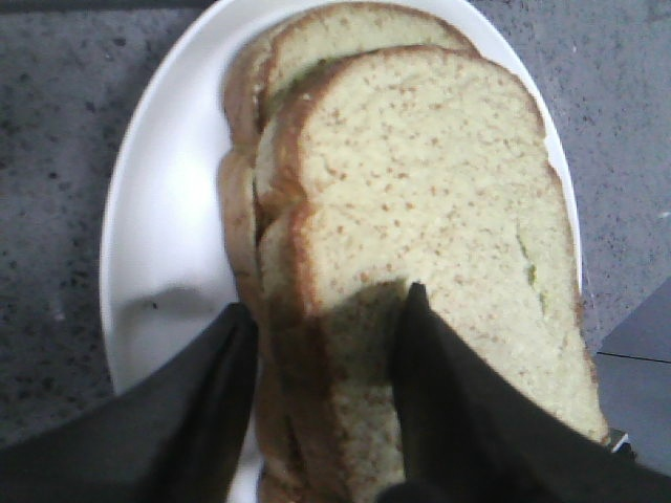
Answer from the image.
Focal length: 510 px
please estimate depth for the bread at (440, 210)
Use a full sentence.
The bread at (440, 210) has a depth from the camera of 141mm.
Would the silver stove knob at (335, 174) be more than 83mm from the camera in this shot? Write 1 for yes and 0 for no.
I can't see the silver stove knob here.
